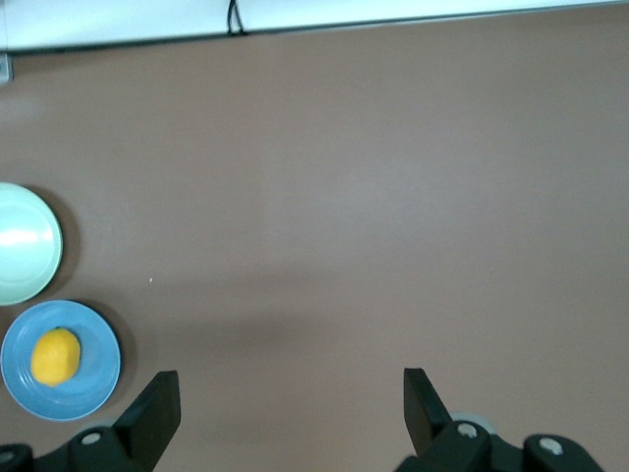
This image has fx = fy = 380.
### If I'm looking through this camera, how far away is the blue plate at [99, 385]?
0.624 metres

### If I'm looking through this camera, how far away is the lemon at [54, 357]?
0.575 metres

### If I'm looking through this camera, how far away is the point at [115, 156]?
0.626 metres

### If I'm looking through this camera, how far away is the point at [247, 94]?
0.615 metres

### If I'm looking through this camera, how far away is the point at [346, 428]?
0.628 metres

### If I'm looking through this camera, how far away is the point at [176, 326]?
0.632 metres

